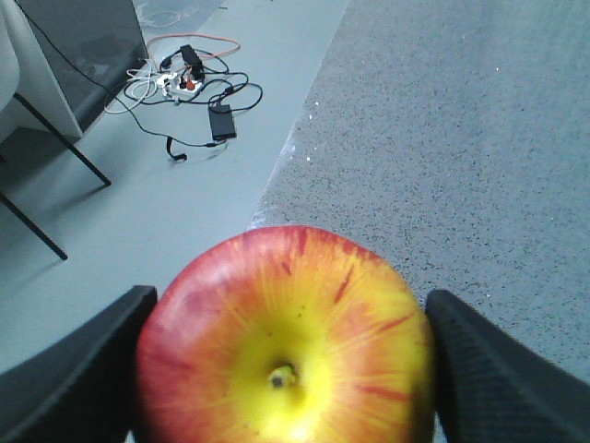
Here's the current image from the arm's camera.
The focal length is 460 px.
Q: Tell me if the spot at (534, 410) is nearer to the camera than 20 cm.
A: Yes
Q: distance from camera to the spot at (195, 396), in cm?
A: About 9.2 cm
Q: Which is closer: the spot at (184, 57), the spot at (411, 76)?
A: The spot at (411, 76)
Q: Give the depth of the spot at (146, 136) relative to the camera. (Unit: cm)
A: About 196.9 cm
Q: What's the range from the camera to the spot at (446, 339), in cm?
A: About 10.1 cm
